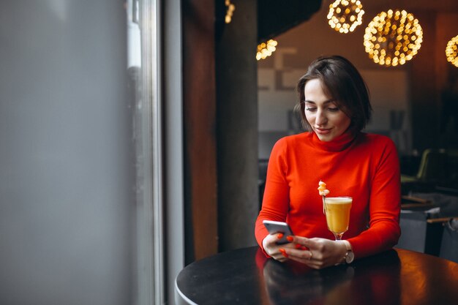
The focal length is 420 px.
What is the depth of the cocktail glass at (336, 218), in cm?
121.4
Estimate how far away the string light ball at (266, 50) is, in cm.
464.3
